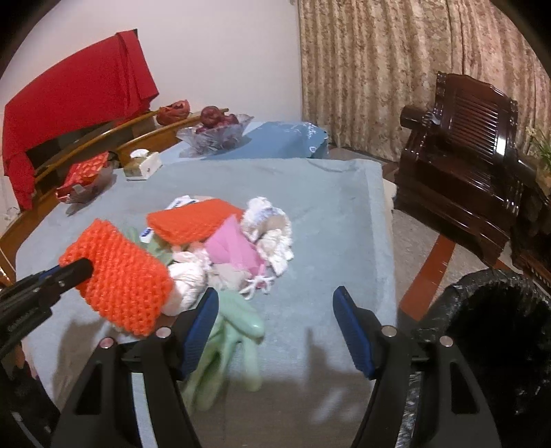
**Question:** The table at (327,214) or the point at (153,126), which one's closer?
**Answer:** table at (327,214)

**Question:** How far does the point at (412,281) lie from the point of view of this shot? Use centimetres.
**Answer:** 76

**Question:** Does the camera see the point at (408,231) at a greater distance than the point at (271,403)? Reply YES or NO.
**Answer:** YES

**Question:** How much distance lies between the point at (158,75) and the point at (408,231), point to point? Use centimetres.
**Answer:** 207

